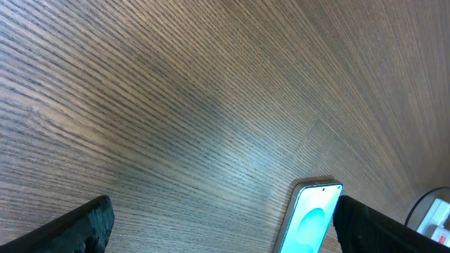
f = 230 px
Input: Distance from the end of the fingers to the phone at (314, 197), please. (Unit: m)
Output: 0.152
